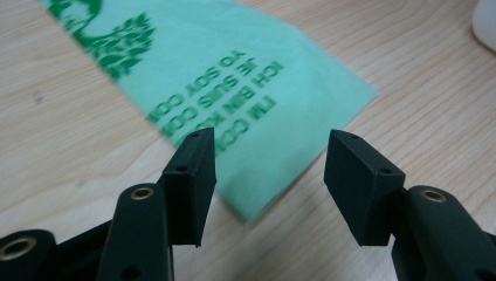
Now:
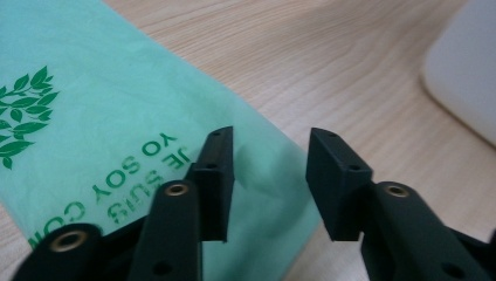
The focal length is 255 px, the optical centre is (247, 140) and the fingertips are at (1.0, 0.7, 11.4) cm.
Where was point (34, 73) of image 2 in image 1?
[136, 16]
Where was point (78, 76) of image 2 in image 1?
[169, 17]
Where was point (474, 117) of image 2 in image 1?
out of view
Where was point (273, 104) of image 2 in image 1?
[336, 47]
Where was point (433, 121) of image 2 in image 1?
[481, 61]
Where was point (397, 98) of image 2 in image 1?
[446, 43]
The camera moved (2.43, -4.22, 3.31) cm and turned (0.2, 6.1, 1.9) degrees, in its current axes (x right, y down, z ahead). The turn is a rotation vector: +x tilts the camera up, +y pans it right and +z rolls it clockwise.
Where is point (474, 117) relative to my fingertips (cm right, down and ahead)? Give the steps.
In image 1: out of view, so can't triangulate
Depth: about 12.3 cm
Right of the camera = (x - centre x) * depth / focal length = (474 - 247) * 12.3 / 255 = 10.9 cm
Down from the camera = (y - centre y) * depth / focal length = (117 - 140) * 12.3 / 255 = -1.1 cm
From the fingertips = (right, down, depth) - fingertips = (10.9, -1.1, 12.3) - (1.0, 0.7, 11.4) = (9.9, -1.8, 0.9) cm
If I closed now, would that point be between the fingertips? no
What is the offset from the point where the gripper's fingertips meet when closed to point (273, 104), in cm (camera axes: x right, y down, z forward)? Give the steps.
In image 1: (336, 47)
Lens distortion: small
Without the rotation = (336, 47) rotated by (-0.2, -6.1, -1.9) degrees = (303, 48)
Parallax in y = 48 - 104 = -56 px
Pixels from centre = 48 - 140 = -92 px
Depth = (focal length * move down - pixels from centre * move ahead) / parallax = (255 * (-4.22) - (-92) * 3.31) / (-56) = (-1076.1 - (-304.52)) / (-56) = -771.58 / (-56) = 13.8 cm
Right of the camera = (x - centre x) * depth / focal length = (273 - 247) * 13.8 / 255 = 1.4 cm
Down from the camera = (y - centre y) * depth / focal length = (104 - 140) * 13.8 / 255 = -1.9 cm
From the fingertips = (right, down, depth) - fingertips = (1.4, -1.9, 13.8) - (1.0, 0.7, 11.4) = (0.4, -2.6, 2.4) cm
If I closed now, would that point be between the fingertips? no
